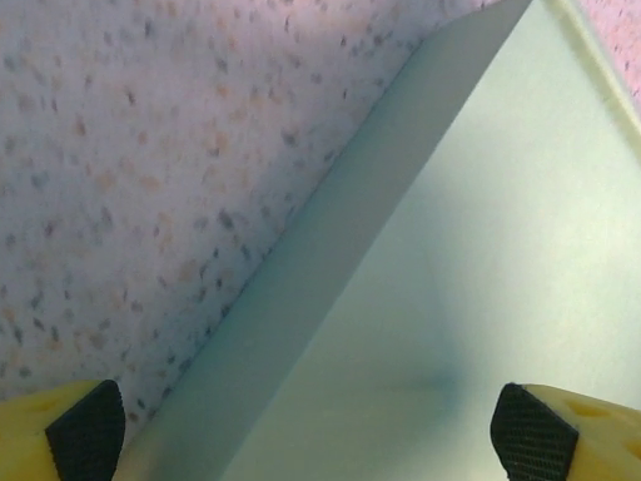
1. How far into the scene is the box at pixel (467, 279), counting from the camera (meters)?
The box at pixel (467, 279) sits about 0.103 meters away.
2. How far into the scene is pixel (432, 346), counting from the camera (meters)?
Pixel (432, 346) sits about 0.099 meters away.
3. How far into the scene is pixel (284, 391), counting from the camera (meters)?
Pixel (284, 391) sits about 0.084 meters away.
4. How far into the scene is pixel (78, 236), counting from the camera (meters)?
Pixel (78, 236) sits about 0.098 meters away.
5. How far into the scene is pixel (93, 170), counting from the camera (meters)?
Pixel (93, 170) sits about 0.099 meters away.
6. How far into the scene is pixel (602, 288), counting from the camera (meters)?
Pixel (602, 288) sits about 0.128 meters away.
